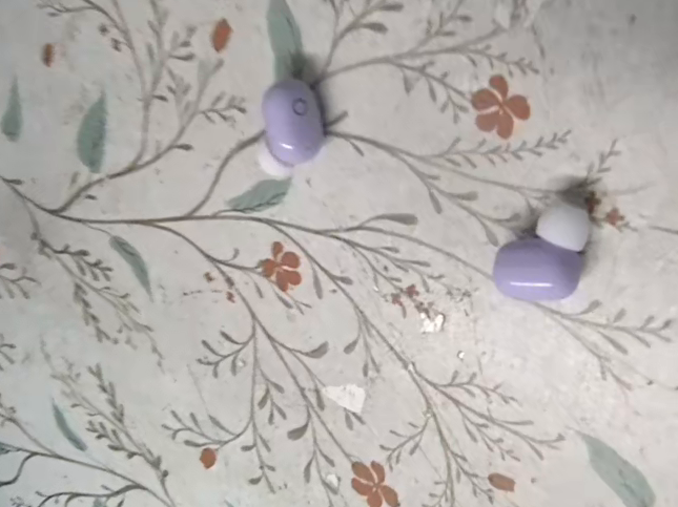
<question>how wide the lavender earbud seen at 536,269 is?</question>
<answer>0.7 in</answer>
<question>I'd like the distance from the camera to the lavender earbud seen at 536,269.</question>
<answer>6.6 in</answer>
